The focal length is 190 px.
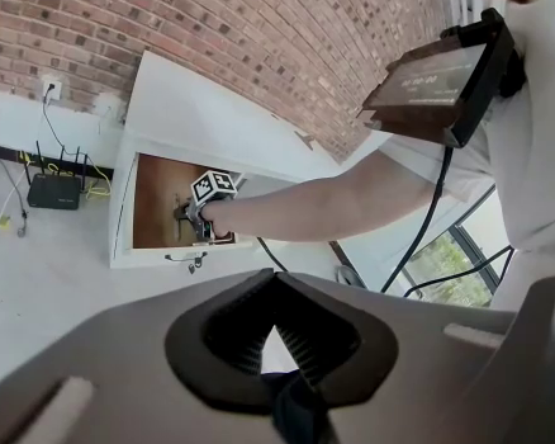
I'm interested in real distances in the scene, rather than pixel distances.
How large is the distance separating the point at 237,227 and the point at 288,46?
965 millimetres

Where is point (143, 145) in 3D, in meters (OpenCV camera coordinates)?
(-0.274, -0.144, 0.318)

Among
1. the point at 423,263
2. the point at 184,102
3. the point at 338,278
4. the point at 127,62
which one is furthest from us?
the point at 423,263

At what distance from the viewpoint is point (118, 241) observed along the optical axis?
570 mm

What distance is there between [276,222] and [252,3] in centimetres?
92.7

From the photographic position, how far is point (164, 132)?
0.307m

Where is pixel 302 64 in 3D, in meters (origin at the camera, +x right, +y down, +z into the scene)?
(0.148, -0.875, 0.836)

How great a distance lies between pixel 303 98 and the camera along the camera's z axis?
3.457 ft

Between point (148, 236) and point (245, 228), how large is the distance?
227 mm

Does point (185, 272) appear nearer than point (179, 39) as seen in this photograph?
No

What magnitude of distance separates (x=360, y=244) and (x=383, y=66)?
1.679 metres

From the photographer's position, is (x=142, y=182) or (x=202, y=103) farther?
(x=202, y=103)

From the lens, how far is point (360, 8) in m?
0.611

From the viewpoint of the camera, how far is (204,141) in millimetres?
393

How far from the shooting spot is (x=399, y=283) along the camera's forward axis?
175.9cm

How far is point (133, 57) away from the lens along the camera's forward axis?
482mm

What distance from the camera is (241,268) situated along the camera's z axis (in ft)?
3.914

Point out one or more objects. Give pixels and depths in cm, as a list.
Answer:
- drawer [161,206]: 47.8 cm
